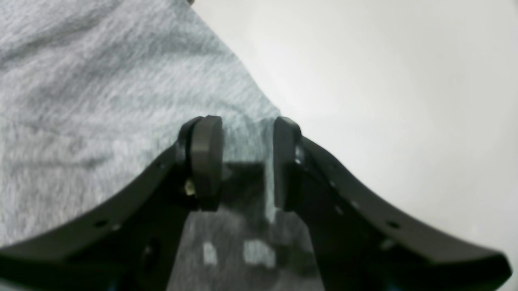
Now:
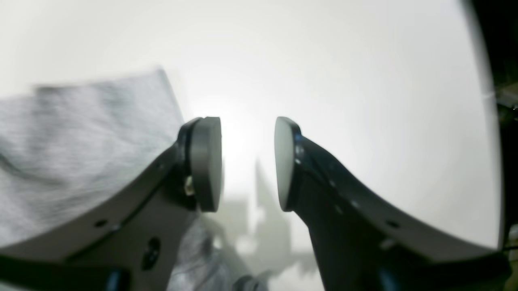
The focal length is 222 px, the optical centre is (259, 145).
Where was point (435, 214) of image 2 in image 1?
out of view
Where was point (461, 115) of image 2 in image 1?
out of view
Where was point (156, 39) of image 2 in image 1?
out of view
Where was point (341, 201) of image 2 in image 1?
on the gripper
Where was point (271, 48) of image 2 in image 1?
out of view
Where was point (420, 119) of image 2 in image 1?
out of view
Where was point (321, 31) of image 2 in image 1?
out of view
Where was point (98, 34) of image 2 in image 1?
out of view
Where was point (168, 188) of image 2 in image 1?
on the gripper
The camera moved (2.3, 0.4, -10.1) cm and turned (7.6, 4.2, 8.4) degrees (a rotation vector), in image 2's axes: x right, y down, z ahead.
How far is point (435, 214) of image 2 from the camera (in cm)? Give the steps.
In image 1: out of view, so can't triangulate
Depth by eye ~ 23.0 cm
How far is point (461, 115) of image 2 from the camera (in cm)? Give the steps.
In image 1: out of view, so can't triangulate
Depth by eye ~ 25.9 cm
